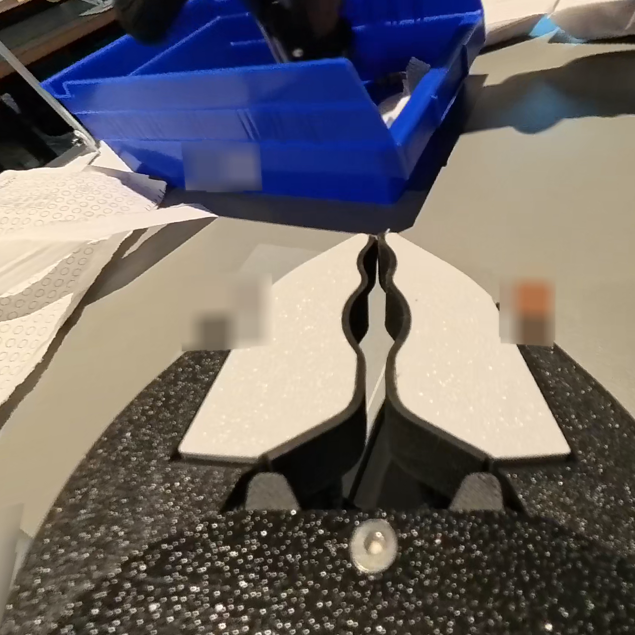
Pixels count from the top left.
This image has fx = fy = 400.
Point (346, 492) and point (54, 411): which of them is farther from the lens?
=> Point (54, 411).
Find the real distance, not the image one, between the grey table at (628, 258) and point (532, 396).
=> 169 mm.
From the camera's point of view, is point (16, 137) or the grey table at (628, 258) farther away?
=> Point (16, 137).
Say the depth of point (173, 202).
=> 368 mm.
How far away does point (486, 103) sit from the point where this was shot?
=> 301 mm.
